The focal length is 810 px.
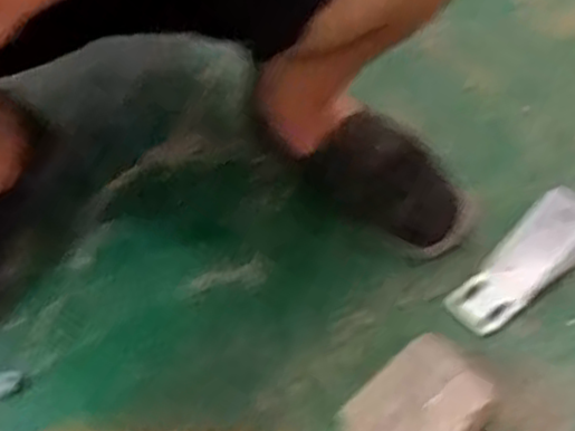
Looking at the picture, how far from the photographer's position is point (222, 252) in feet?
2.399

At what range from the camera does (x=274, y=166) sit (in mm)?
766

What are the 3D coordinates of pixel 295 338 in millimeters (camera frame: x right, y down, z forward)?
(7, 105, 685)

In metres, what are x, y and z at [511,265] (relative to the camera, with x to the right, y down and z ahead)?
(0.196, 0.043, 0.691)

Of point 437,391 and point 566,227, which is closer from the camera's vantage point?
point 437,391

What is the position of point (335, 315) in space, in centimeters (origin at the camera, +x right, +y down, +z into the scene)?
(4.1, 8.7, 69.5)

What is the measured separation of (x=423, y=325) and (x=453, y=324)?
0.026 meters

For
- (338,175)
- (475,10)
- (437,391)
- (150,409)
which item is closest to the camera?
(437,391)

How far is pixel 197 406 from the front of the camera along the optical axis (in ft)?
2.159

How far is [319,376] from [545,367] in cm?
18.8

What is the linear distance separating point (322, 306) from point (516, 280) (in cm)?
17.0

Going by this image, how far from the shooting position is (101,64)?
2.722ft

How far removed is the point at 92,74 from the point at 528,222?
0.452m

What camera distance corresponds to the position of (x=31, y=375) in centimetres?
68.4

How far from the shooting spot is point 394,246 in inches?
28.50

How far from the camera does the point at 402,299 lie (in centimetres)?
70.1

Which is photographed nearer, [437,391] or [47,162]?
[437,391]

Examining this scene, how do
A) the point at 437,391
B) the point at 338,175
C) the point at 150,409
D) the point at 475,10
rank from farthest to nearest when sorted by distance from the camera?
the point at 475,10
the point at 338,175
the point at 150,409
the point at 437,391

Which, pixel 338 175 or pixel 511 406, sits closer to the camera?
pixel 511 406

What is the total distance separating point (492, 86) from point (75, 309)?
1.501 ft

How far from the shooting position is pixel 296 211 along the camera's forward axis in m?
0.736

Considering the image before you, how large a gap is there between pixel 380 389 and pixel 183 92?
1.284 feet

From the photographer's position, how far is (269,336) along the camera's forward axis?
686mm
